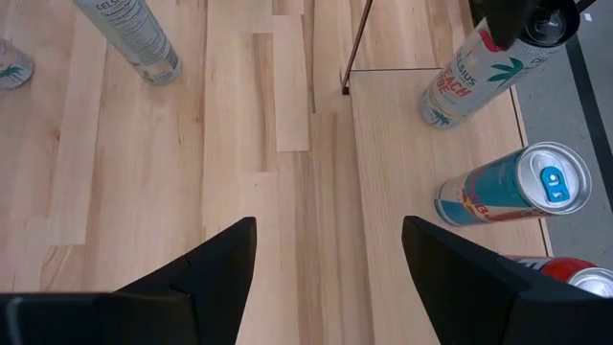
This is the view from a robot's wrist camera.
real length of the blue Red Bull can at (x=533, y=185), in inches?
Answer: 5.1 inches.
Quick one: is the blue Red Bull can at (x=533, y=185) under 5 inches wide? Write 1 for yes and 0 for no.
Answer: 1
